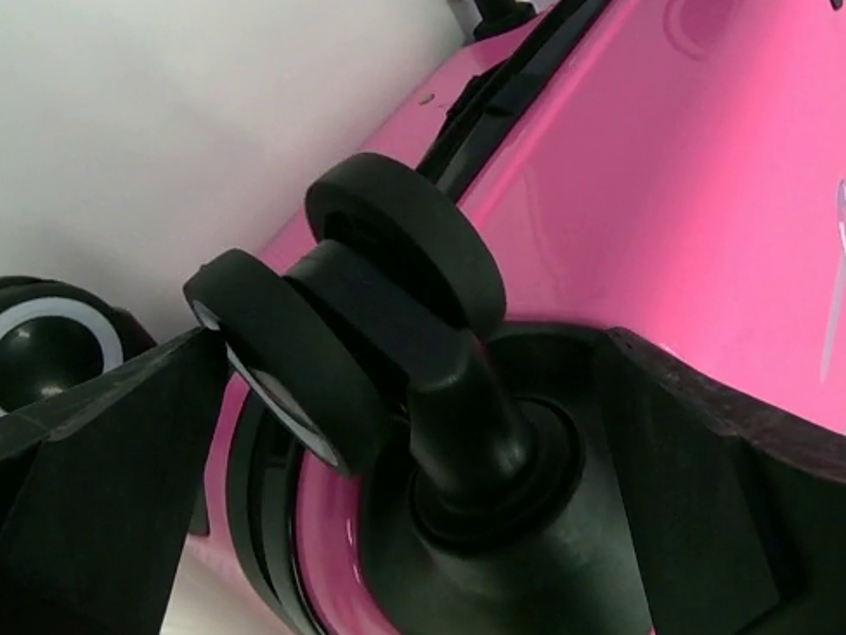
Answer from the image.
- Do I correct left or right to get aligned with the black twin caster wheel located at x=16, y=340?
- I'm going with left.
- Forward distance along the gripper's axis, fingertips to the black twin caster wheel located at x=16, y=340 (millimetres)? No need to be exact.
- 32 mm.
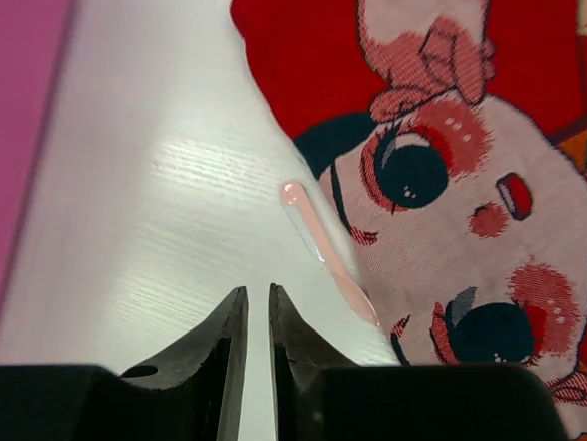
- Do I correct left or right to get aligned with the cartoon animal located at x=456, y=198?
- I'm going with right.
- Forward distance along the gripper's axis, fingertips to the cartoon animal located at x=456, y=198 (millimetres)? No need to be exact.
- 79 mm.
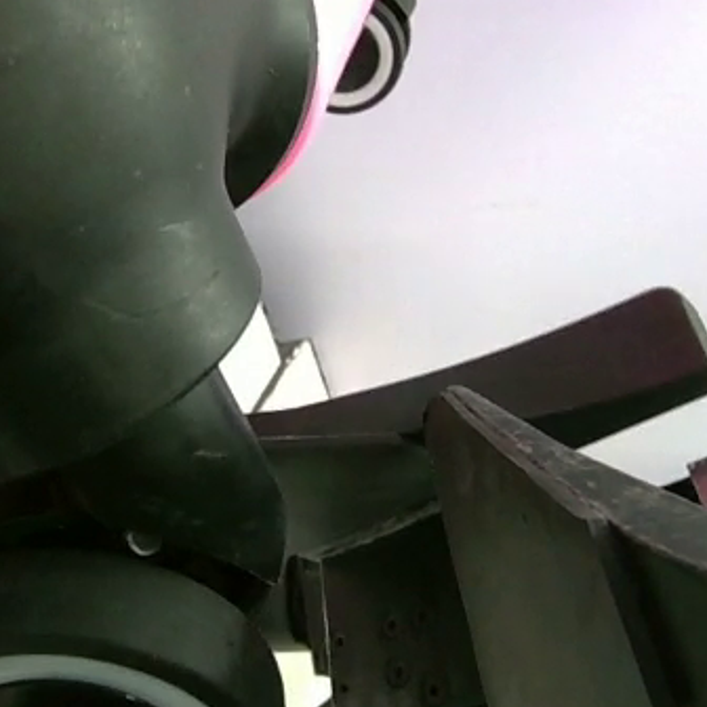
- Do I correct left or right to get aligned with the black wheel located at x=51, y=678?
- I'm going with left.
